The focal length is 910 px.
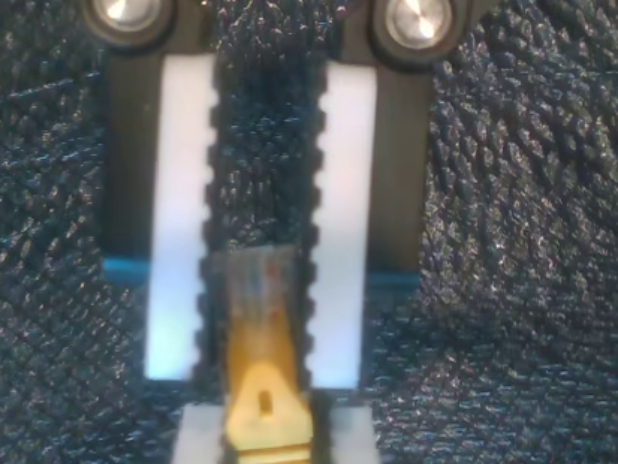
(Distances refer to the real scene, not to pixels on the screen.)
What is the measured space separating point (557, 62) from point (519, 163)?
0.053 meters

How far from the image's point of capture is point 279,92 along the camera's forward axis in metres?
0.422

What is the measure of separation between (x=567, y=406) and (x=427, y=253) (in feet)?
0.285

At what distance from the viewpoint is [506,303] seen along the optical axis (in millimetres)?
400

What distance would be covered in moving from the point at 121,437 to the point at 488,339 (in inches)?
6.38

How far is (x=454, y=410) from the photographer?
0.387 meters

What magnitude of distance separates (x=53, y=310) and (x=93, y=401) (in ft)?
0.145

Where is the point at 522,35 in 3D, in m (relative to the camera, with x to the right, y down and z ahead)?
(0.100, -0.092, 0.429)

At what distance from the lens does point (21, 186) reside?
411mm

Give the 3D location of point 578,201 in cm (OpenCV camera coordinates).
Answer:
(12.0, -1.4, 41.1)

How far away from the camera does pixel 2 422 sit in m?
0.387

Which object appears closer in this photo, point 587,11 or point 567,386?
point 567,386

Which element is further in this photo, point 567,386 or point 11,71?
point 11,71

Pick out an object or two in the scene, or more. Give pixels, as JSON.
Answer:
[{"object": "yellow boot", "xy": [270, 431]}, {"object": "clear plug", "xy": [256, 282]}]

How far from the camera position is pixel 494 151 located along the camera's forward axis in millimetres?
416

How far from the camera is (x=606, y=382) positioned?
392mm

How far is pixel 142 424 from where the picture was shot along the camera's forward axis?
1.267 ft
